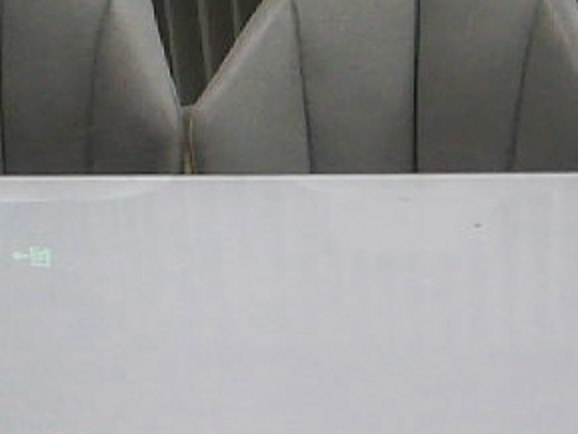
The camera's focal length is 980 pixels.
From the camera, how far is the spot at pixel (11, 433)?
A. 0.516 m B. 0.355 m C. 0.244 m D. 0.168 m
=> A.
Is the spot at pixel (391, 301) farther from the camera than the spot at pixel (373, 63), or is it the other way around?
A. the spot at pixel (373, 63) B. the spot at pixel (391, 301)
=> A.
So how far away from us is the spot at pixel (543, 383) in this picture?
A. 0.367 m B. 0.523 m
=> B.
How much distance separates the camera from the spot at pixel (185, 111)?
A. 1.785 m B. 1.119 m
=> B.
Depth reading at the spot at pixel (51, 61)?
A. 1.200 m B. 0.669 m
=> A.
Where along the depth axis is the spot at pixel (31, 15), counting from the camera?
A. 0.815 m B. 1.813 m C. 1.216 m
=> C.
